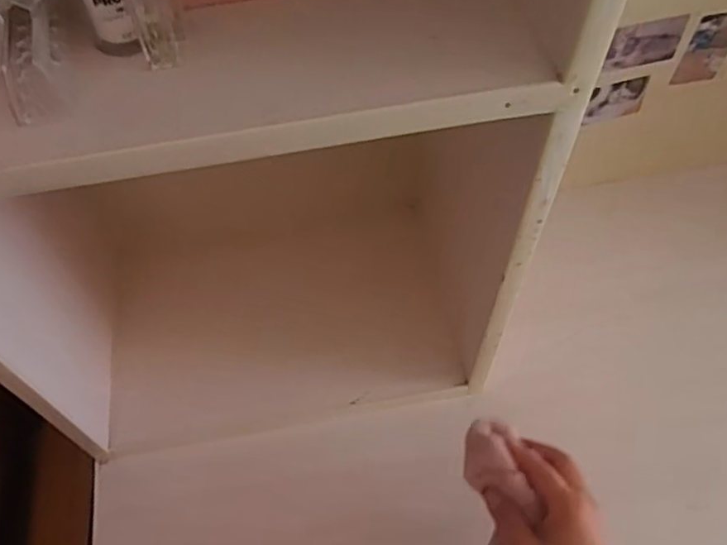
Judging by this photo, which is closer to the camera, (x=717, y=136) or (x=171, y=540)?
(x=171, y=540)

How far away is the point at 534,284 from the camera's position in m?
0.772

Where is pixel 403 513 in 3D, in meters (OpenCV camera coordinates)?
(0.039, 0.243, 0.604)

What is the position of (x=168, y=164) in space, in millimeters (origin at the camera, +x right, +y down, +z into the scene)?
(-101, -54, 317)

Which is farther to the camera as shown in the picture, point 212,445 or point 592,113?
point 592,113

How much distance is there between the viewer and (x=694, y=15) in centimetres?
64.6

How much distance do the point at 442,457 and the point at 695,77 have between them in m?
0.504

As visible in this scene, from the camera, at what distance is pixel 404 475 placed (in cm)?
61.9

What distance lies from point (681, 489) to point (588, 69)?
55.1cm

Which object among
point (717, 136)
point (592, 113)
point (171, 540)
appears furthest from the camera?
point (717, 136)

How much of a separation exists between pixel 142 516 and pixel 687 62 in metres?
0.748

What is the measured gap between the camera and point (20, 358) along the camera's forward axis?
59.2cm

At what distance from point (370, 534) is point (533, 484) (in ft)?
0.666

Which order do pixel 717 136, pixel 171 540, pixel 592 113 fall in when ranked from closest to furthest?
1. pixel 171 540
2. pixel 592 113
3. pixel 717 136

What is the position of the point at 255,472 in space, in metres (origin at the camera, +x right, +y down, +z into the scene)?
(-0.110, 0.204, 0.609)

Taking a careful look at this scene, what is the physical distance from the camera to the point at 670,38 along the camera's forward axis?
659mm

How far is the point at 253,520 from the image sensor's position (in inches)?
23.34

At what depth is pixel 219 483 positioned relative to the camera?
1.971 ft

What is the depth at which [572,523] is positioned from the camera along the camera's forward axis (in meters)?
0.445

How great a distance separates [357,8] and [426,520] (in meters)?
0.464

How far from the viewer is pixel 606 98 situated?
2.335 feet

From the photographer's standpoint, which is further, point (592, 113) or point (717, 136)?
point (717, 136)

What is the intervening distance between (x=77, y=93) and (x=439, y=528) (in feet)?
1.612
